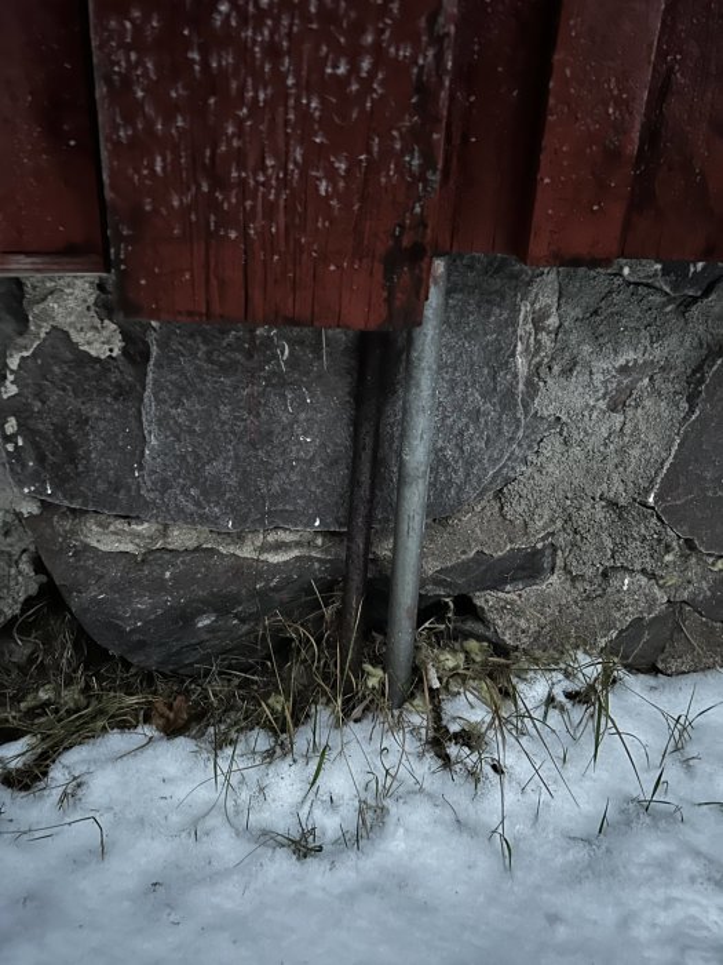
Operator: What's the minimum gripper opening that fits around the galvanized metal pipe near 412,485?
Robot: 24 mm
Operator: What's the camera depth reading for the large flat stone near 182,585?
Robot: 1103 mm
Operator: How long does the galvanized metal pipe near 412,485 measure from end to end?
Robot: 420 mm
